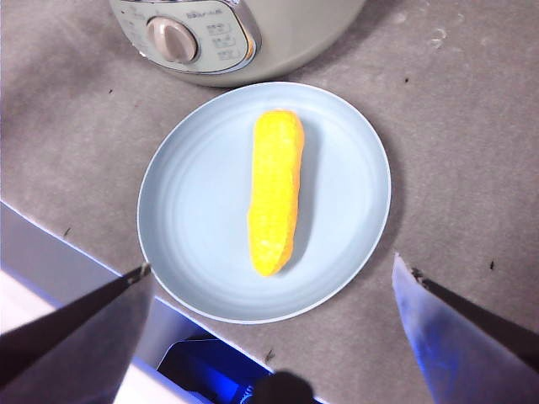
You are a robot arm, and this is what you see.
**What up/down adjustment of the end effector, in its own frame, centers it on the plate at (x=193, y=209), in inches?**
In the gripper's own frame, the vertical correction needed to align with the plate at (x=193, y=209) is 2.0 inches down.

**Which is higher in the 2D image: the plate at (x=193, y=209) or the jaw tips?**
In the 2D image, the plate at (x=193, y=209) appears higher than the jaw tips.

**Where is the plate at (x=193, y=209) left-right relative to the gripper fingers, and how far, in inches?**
Measured sideways from the fingers, the position of the plate at (x=193, y=209) is 2.7 inches left.

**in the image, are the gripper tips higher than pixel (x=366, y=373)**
Yes.

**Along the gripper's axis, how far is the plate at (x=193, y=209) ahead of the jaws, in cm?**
The remaining forward travel before the fingers are even with the plate at (x=193, y=209) is 18.1 centimeters.

